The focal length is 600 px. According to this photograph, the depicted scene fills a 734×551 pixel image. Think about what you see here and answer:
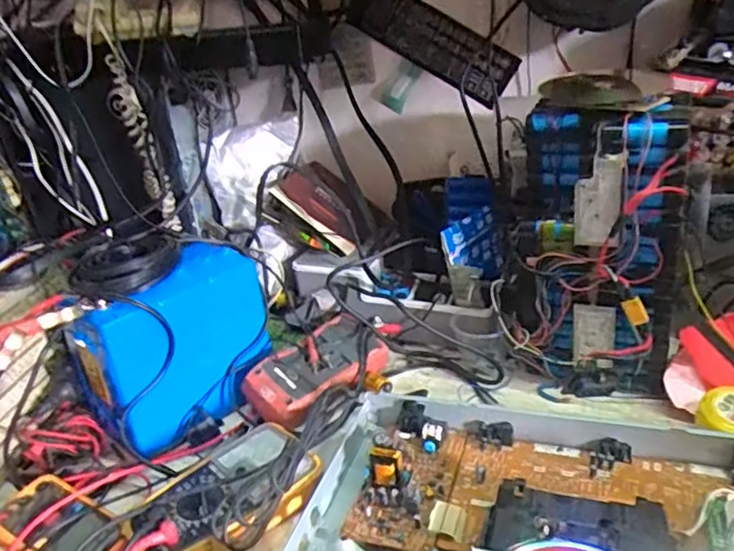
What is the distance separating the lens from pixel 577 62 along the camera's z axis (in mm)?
727

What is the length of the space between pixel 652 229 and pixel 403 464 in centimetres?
30.8

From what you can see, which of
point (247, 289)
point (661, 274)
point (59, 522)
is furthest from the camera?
point (247, 289)

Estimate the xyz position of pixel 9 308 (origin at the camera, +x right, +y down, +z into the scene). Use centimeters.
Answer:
(-39.8, 3.6, 66.7)

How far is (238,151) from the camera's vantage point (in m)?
0.855

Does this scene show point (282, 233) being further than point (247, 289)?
Yes

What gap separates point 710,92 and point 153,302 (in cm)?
61.4

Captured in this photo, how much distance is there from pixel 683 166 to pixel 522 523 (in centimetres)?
32.1

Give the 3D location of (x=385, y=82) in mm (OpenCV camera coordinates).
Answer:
(24, -261, 815)

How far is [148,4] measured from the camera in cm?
69.2

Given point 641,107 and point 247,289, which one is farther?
point 247,289

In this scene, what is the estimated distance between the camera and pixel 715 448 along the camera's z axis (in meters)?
0.510

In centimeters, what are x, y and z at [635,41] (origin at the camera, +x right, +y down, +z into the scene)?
(30.9, -27.1, 69.9)

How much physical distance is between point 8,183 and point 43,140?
0.082 metres

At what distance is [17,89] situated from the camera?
81.1cm

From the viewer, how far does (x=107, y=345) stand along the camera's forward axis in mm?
576

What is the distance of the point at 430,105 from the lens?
2.655 ft

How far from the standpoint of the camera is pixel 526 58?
2.452 feet

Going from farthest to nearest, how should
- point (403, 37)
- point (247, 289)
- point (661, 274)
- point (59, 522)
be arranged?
1. point (403, 37)
2. point (247, 289)
3. point (661, 274)
4. point (59, 522)

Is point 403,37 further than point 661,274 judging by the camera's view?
Yes

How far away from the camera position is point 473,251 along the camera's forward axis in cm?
69.8

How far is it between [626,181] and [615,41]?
26.4 centimetres

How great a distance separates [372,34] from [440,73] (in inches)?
4.10
